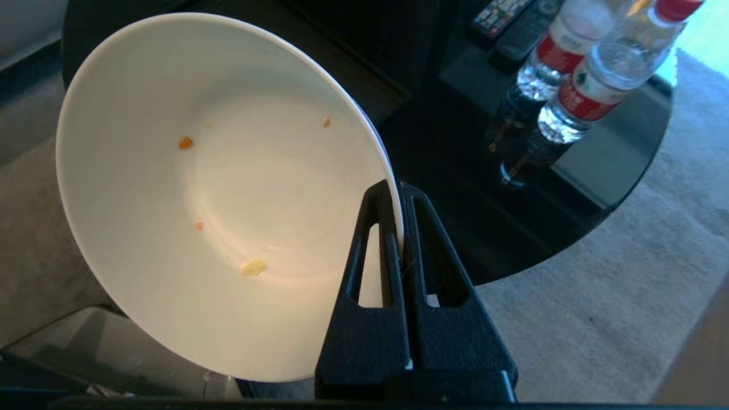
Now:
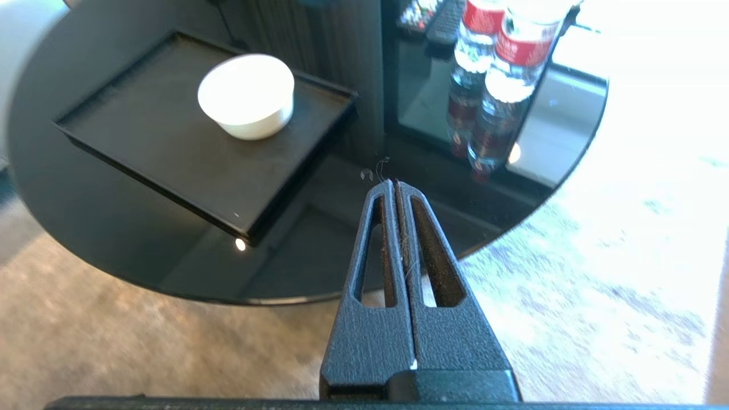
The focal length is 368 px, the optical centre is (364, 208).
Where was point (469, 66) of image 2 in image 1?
[528, 91]
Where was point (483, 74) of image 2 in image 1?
[541, 102]
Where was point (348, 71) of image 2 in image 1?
[407, 62]
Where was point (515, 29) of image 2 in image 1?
[585, 84]
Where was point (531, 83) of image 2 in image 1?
[582, 132]
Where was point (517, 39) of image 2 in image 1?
[584, 93]
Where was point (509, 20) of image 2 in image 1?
[582, 74]
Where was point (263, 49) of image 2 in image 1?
[326, 12]
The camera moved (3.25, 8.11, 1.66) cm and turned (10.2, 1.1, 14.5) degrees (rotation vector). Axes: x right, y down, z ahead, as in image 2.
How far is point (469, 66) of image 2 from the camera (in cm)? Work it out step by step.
Match in image 1: (528, 91)
Lens distortion: small
Corrected for the turn = (528, 91) rotated by (-10.2, -1.1, -14.5) degrees = (488, 126)
Disparity in y = 126 - 66 = 60 px
Pixels from centre = 126 - 208 = -82 px
Depth = (focal length * move down - pixels from centre * move ahead) / disparity = (368 * 8.11 - (-82) * 1.66) / 60 = (2984.48 - (-136.12)) / 60 = 3120.6 / 60 = 52.0 cm
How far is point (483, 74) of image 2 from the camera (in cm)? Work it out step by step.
Match in image 1: (541, 102)
Lens distortion: small
Corrected for the turn = (541, 102) rotated by (-10.2, -1.1, -14.5) degrees = (503, 133)
Disparity in y = 133 - 74 = 59 px
Pixels from centre = 133 - 208 = -75 px
Depth = (focal length * move down - pixels from centre * move ahead) / disparity = (368 * 8.11 - (-75) * 1.66) / 59 = (2984.48 - (-124.5)) / 59 = 3108.98 / 59 = 52.7 cm
